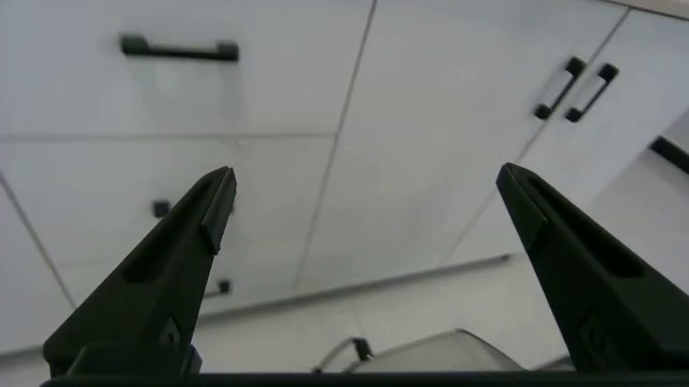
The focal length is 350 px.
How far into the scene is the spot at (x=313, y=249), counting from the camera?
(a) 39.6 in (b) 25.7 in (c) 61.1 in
b
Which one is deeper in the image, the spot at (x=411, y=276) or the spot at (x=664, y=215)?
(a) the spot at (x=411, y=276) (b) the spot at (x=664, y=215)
b
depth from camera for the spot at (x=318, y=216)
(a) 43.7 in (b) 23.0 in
b
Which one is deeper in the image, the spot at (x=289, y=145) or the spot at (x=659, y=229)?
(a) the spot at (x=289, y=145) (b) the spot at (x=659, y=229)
b
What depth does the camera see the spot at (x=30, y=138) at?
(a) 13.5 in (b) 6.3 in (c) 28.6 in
a
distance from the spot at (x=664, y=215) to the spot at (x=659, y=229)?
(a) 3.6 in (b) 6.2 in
b
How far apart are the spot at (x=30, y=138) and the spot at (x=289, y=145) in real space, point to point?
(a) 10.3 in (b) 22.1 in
a
